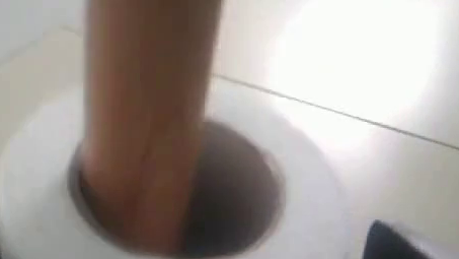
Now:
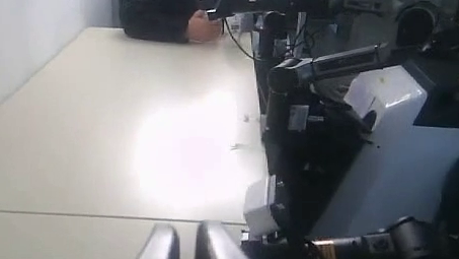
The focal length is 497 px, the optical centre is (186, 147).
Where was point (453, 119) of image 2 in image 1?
out of view
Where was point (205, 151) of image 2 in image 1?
[452, 60]
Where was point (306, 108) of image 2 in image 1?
out of view
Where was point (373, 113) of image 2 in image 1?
out of view
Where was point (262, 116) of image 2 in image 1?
out of view
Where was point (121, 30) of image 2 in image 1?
out of view
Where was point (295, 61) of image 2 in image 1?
out of view
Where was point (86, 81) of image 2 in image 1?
out of view
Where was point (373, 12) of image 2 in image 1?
out of view
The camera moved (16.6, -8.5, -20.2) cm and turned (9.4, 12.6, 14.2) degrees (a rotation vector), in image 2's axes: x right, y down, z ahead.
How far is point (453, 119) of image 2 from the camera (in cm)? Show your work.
Match in image 1: out of view, so can't triangulate
Estimated depth: about 121.2 cm
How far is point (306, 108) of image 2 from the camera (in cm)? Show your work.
Match in image 1: out of view, so can't triangulate
Estimated depth: about 111.1 cm
